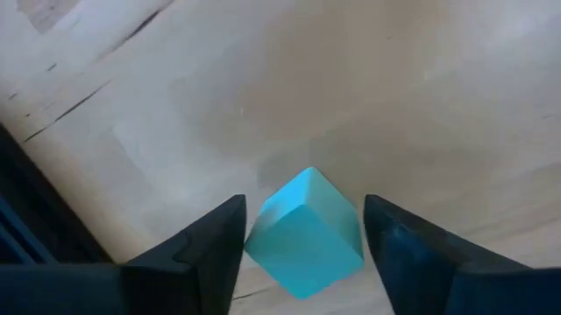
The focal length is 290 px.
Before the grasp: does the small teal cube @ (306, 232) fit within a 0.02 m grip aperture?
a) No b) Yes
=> a
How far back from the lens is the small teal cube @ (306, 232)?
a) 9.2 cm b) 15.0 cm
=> a
